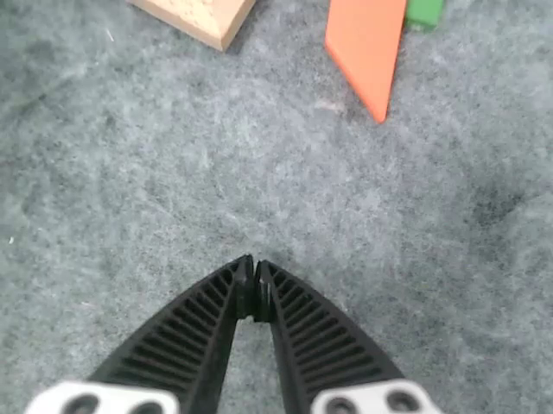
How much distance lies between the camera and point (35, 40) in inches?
6.22

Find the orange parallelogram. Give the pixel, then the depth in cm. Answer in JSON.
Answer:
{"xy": [367, 44], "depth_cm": 15.8}

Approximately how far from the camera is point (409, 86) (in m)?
0.165

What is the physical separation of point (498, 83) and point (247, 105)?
10.7 centimetres

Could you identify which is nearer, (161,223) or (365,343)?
(365,343)

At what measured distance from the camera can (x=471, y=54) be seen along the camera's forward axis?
168mm

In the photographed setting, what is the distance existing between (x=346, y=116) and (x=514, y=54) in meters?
0.079

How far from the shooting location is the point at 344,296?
0.159 m

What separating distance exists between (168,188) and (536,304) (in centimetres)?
15.9

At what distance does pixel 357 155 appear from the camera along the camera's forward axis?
0.162m

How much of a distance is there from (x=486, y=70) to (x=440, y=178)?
51mm

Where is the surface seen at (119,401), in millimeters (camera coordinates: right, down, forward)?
(-30, 35, 71)

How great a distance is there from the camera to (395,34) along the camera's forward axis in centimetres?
15.9

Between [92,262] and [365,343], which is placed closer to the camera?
[365,343]

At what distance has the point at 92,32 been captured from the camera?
0.160 metres

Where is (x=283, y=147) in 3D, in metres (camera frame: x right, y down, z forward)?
(0.000, -0.025, 0.161)

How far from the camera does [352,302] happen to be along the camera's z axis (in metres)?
0.159

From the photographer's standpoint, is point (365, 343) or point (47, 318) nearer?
point (365, 343)
